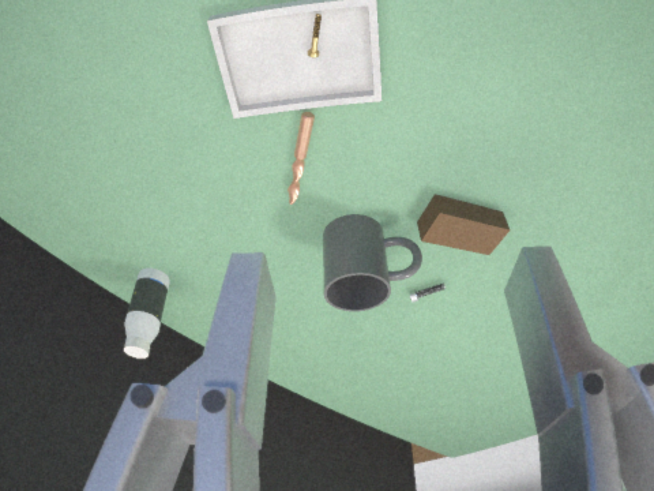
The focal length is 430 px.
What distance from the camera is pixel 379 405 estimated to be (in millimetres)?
895

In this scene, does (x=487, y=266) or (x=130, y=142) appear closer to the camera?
(x=130, y=142)

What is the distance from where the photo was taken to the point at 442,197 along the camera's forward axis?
43.4cm

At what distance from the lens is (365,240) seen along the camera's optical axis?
17.01 inches

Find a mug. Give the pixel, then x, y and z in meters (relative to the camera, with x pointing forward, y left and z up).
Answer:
(361, 255), at (0.418, -0.033, -0.010)

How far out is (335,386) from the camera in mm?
803

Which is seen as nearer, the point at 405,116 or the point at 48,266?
the point at 405,116

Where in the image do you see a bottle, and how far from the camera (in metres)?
(145,311), 0.478 metres

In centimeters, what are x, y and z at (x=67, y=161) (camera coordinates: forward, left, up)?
(38.6, 26.7, 8.5)

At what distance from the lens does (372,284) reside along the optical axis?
0.466 m

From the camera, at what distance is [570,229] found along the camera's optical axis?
0.478m

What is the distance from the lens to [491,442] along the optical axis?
1250 millimetres

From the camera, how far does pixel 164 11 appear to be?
0.931 ft

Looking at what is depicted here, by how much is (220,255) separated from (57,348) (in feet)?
1.157

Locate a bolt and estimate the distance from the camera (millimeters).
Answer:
(315, 37), 298 millimeters

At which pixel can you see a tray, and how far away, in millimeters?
(282, 62), 320 millimeters

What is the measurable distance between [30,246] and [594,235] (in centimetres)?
85.1

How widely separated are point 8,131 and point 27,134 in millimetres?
25

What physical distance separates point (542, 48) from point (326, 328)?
46.9cm

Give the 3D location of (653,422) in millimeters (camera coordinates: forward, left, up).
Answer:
(64, -64, -35)

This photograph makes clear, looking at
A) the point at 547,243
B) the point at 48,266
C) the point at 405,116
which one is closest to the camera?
the point at 405,116

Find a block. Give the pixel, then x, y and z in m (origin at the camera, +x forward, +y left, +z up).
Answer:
(462, 225), at (0.429, -0.139, 0.020)
